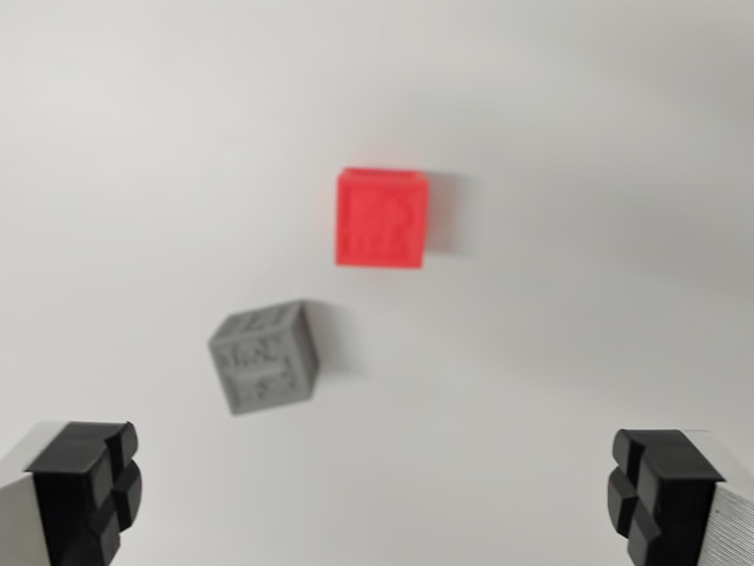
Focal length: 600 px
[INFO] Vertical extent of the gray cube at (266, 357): 5.3 cm.
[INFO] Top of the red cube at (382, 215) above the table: 5.3 cm.
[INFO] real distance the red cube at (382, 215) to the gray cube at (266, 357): 11.8 cm.
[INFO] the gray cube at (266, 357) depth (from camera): 38.1 cm.
